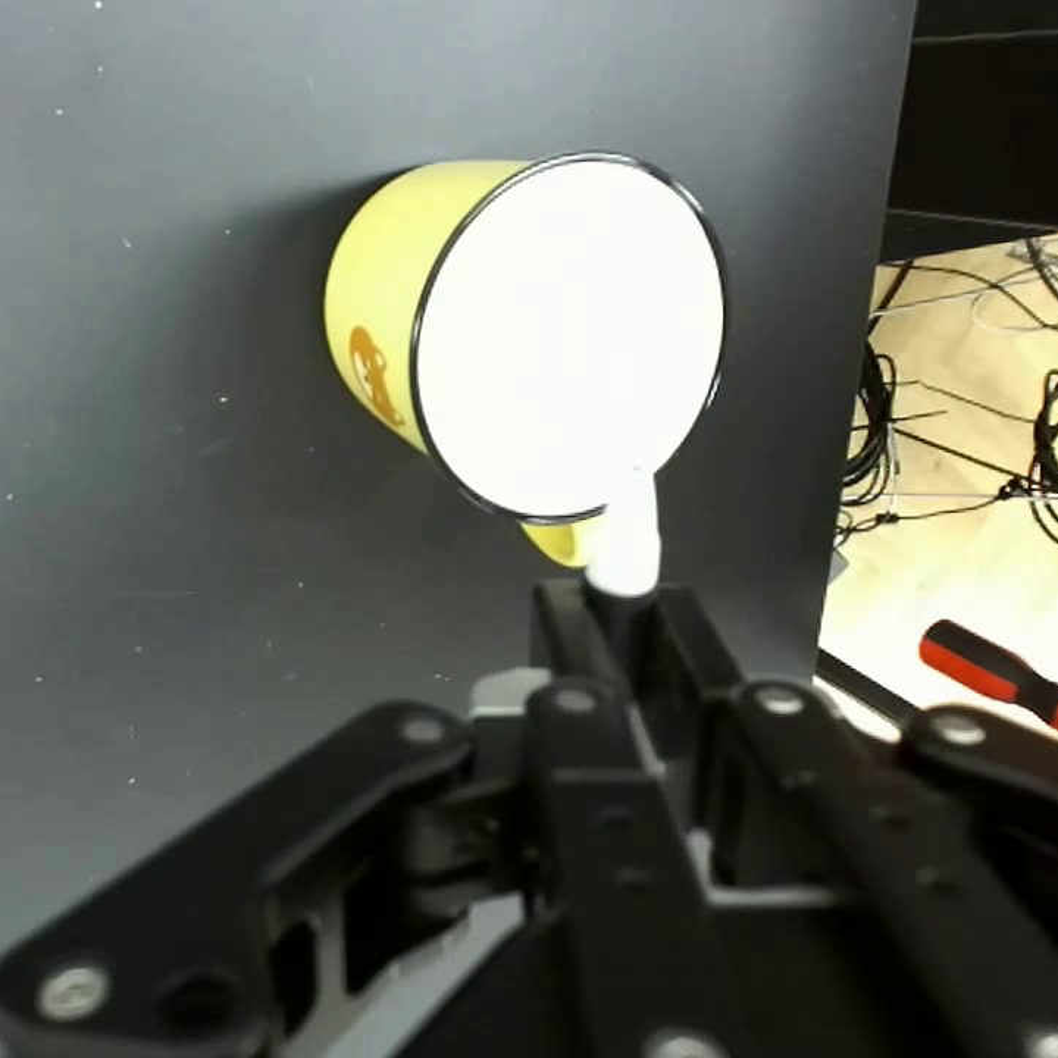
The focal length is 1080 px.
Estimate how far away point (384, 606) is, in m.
0.38
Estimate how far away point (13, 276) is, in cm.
29.7
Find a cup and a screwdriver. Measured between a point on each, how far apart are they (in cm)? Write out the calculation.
Cup: pixel (522, 288), depth ~ 26.6 cm
Screwdriver: pixel (954, 648), depth ~ 54.5 cm
Difference in the image plane ~ 27.0 cm
Depth difference = 54.5 - 26.6 = 27.9 cm
Distance = sqrt(difference in the image plane**2 + depth difference**2) = sqrt(27.0**2 + 27.9**2) = 38.8 cm
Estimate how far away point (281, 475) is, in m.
0.35
